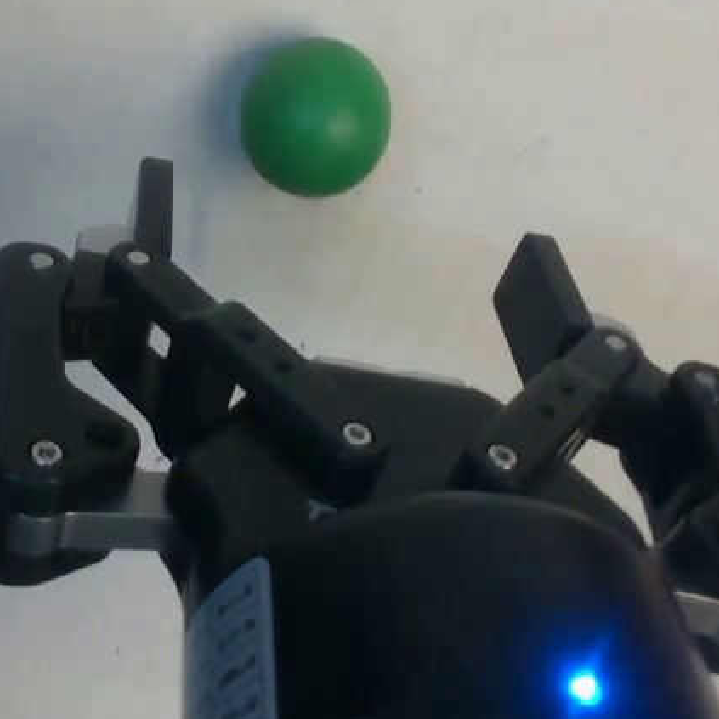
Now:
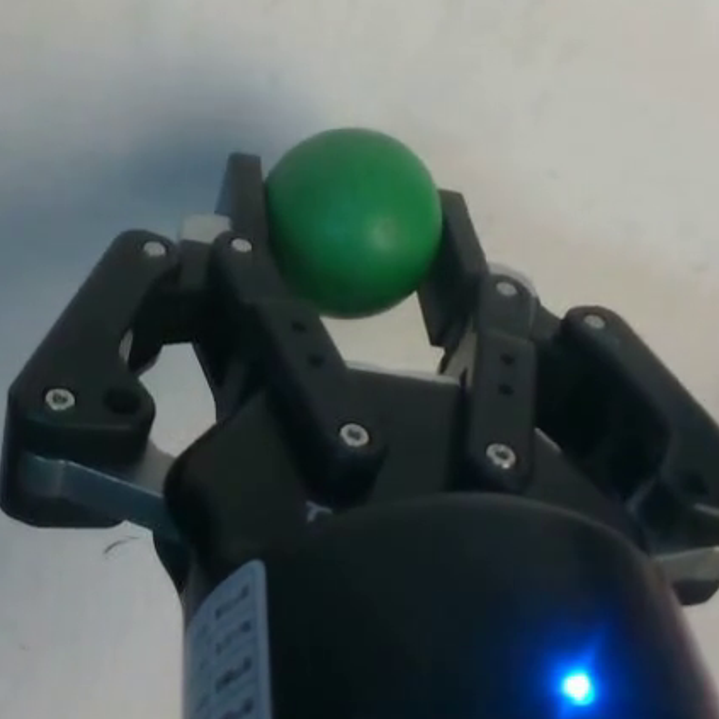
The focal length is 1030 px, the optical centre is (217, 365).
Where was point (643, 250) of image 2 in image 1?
[691, 181]
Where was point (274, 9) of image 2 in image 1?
out of view
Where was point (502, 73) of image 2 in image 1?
out of view
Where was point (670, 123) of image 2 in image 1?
out of view
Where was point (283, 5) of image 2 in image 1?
out of view
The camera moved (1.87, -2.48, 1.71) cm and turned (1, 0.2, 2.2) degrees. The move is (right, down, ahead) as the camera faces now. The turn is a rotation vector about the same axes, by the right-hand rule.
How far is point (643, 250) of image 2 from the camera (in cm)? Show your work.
Match in image 1: (691, 181)
Lens distortion: small
Without the rotation = (691, 181) rotated by (-1, -0.2, -2.2) degrees = (678, 182)
Shift in y = 182 − 250 = -68 px
Pixels from centre = 182 − 365 = -183 px
Depth = (focal length × move down − pixels from centre × move ahead) / shift = (1030 × (-2.48) − (-183) × 1.71) / (-68) = (-2554.4 − (-312.93)) / (-68) = -2241.47 / (-68) = 33.0 cm
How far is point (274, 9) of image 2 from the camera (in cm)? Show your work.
Match in image 1: out of view, so can't triangulate
Estimated depth ≈ 27.5 cm
